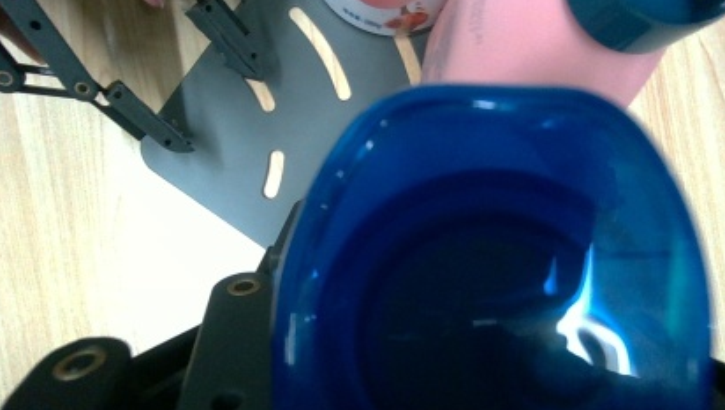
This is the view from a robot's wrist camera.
What's the distance to the surface at (30, 203) from the camera position (centimetres)? Roughly is fine. Digits only. -> 19
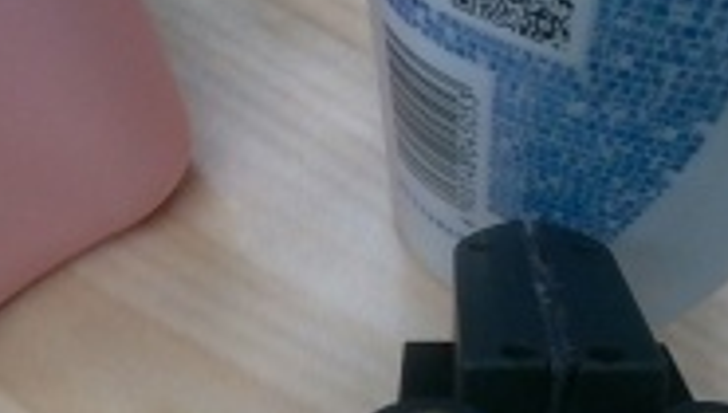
What's the distance to the surface at (5, 57) from the camera position (centimetres)? Roughly is fine. Digits only. -> 11
